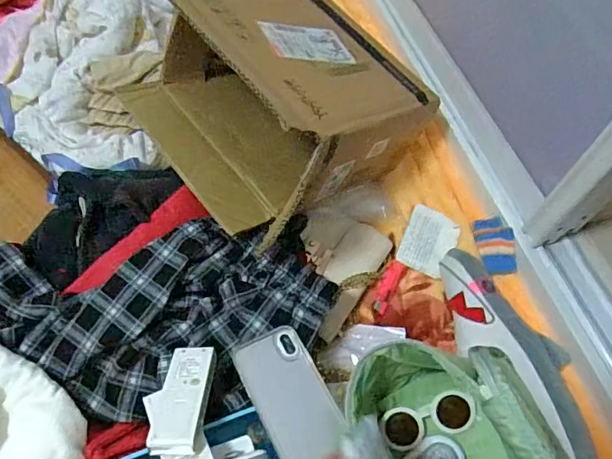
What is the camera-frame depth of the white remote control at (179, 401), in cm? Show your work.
Opposite edges: (186, 348), (164, 455)
True span across the line of sight ≈ 11.2 cm
Span in the image = √((186 - 164)² + (455 - 348)²) = 109 px
Focal length ≈ 500 px
Depth = focal length × true span / span in the image = 500 × 11.2 / 109 = 51.4 cm
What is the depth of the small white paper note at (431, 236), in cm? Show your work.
Opposite edges: (441, 213), (414, 270)
True span across the line of sight ≈ 9.4 cm
Span in the image = √((441 - 414)² + (270 - 213)²) = 63 px
Depth = focal length × true span / span in the image = 500 × 9.4 / 63 = 74.6 cm
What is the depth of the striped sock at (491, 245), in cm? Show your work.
Opposite edges: (495, 216), (495, 275)
True span across the line of sight ≈ 8.6 cm
Span in the image = 275 - 216 = 59 px
Depth = focal length × true span / span in the image = 500 × 8.6 / 59 = 72.9 cm
